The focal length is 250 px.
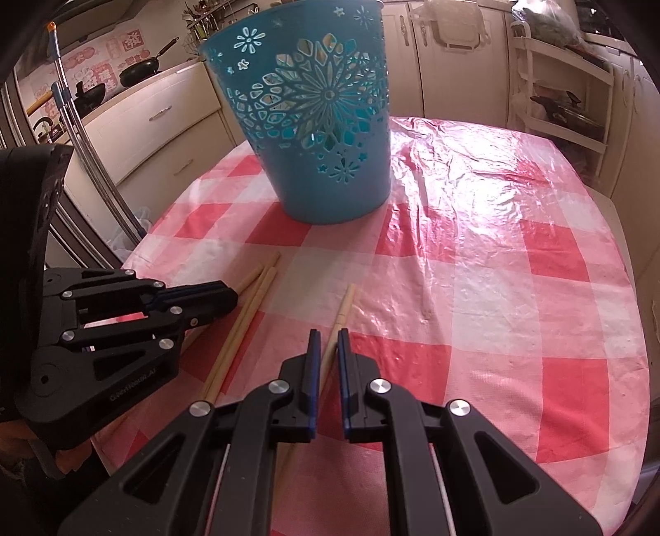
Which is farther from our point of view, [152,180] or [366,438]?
[152,180]

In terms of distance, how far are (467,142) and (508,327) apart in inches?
9.38

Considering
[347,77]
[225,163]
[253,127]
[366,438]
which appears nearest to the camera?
[366,438]

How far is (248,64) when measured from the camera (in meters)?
0.094

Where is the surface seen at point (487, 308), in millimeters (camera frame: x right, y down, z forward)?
(88, 18, 121)

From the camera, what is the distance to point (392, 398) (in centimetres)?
7.1

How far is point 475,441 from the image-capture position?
0.052 metres

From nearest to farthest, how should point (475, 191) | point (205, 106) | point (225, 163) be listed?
point (475, 191)
point (225, 163)
point (205, 106)

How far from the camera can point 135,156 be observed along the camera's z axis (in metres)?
0.784

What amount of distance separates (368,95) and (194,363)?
19.7 centimetres

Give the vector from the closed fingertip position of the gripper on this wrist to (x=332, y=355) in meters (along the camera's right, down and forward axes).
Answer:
(0.000, 0.004, -0.002)

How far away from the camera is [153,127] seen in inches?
31.79

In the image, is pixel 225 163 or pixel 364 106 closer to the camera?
pixel 364 106

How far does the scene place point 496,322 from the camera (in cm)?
11.4

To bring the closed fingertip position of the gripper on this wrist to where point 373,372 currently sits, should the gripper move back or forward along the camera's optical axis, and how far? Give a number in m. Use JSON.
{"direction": "back", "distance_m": 0.039}

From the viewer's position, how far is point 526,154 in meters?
0.207

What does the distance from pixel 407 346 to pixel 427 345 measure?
0.033 ft

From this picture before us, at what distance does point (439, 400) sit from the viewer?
0.323 ft

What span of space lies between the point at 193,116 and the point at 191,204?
1.169 m

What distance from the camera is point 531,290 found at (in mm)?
118

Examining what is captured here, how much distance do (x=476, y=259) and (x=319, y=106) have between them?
0.132m

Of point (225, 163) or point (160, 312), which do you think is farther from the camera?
point (225, 163)

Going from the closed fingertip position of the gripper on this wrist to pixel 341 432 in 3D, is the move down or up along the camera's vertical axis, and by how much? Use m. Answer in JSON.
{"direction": "down", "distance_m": 0.035}

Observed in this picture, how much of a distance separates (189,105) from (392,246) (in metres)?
1.392

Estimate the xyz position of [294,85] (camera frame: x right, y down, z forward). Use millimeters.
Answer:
(-19, -100, 105)

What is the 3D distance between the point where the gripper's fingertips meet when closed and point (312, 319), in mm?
22

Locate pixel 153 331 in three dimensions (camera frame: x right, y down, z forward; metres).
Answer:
(-0.082, 0.026, 0.095)
